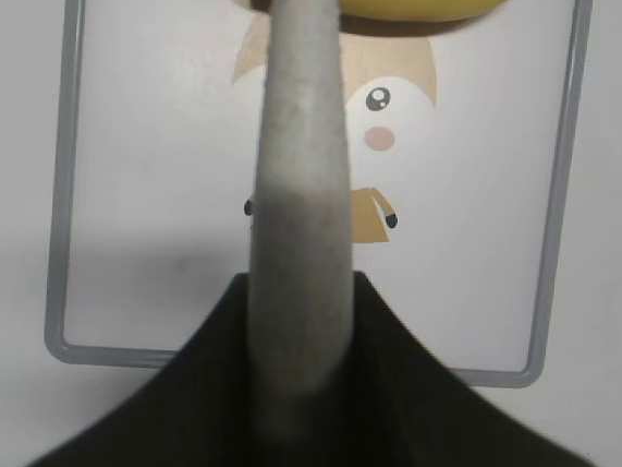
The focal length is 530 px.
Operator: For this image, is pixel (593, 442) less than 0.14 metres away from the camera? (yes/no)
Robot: No
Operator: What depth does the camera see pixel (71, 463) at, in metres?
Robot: 0.059
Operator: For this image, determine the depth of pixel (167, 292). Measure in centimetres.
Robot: 23.6
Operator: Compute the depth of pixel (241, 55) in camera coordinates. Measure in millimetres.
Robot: 223
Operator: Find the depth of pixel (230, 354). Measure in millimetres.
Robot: 86
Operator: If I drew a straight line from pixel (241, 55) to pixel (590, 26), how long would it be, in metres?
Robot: 0.155
